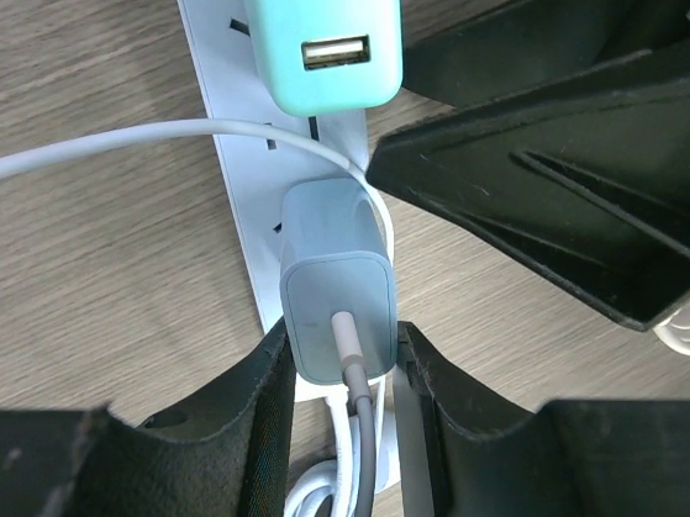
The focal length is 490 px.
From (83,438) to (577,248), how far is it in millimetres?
117

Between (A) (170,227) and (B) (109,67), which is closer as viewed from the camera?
(B) (109,67)

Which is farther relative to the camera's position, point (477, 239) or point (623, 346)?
point (623, 346)

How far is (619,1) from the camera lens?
13.9cm

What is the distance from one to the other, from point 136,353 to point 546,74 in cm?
18.3

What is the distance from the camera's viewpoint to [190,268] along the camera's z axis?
0.188 metres

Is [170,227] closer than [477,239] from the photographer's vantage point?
Yes

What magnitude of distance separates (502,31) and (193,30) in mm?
93

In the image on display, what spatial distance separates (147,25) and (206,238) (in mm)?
73

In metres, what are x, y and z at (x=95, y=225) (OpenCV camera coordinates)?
(-0.087, -0.012, 0.171)

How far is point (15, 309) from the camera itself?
0.571 ft

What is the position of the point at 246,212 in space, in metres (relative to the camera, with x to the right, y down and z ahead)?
(-0.030, -0.014, 0.149)

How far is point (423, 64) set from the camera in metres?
0.164

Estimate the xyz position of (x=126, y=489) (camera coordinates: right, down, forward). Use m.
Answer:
(-0.017, 0.018, 0.037)

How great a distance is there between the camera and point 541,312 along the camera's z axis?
0.255 m

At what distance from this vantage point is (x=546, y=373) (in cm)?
27.6

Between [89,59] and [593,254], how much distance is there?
0.157 meters

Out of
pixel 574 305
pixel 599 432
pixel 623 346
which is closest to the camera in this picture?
pixel 599 432

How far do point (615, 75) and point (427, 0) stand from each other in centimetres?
10.0

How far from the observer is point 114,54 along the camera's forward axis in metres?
0.153

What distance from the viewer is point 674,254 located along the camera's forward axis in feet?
0.358

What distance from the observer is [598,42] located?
0.148m

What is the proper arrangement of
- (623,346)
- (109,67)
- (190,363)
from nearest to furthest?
(109,67), (190,363), (623,346)
